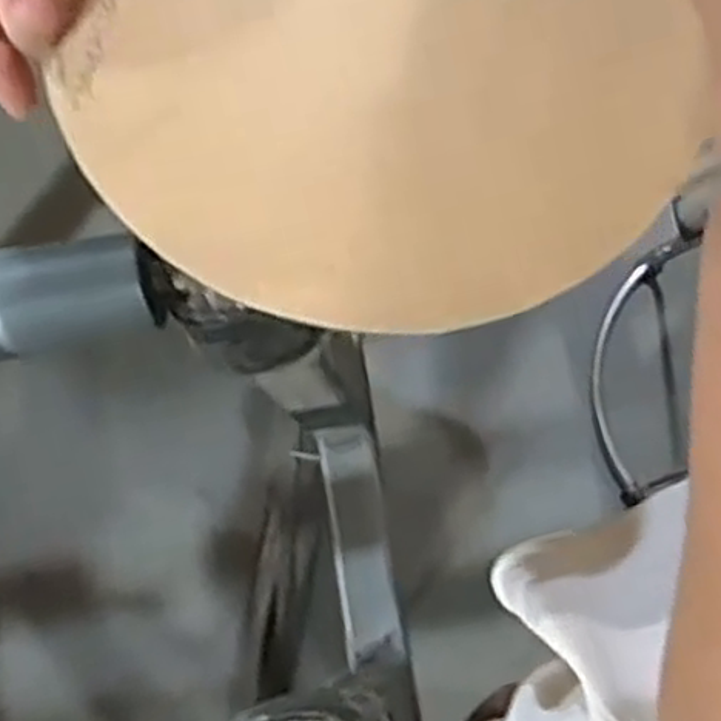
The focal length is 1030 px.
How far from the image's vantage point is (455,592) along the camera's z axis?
102.6 cm

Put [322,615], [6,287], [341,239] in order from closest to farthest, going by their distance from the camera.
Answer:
[341,239], [6,287], [322,615]

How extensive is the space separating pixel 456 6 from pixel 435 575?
799mm

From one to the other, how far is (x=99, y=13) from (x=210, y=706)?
0.82 metres

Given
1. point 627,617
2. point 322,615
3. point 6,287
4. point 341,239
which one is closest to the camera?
point 341,239

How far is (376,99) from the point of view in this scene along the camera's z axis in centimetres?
29.6

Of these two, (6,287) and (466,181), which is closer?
(466,181)

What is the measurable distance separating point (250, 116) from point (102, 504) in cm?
83.4

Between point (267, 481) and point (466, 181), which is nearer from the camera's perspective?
point (466, 181)

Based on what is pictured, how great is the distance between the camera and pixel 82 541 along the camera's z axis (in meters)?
1.06

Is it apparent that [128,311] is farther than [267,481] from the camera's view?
No

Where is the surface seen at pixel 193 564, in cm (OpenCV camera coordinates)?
(-16.1, 20.0, 105.3)

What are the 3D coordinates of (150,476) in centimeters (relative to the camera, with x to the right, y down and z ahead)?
(-20.8, 11.6, 107.8)

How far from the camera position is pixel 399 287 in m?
0.28

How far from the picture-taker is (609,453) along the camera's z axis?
3.375ft

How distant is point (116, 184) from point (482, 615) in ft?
2.65

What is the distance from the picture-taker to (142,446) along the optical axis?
3.556 ft

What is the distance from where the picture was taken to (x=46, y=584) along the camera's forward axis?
3.465ft

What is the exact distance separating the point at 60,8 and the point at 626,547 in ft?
0.92

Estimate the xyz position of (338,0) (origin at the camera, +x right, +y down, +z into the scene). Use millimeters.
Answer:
(-6, -105, 299)

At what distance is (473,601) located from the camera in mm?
1022

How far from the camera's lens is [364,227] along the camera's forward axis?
0.947 feet

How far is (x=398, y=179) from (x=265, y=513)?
742 mm
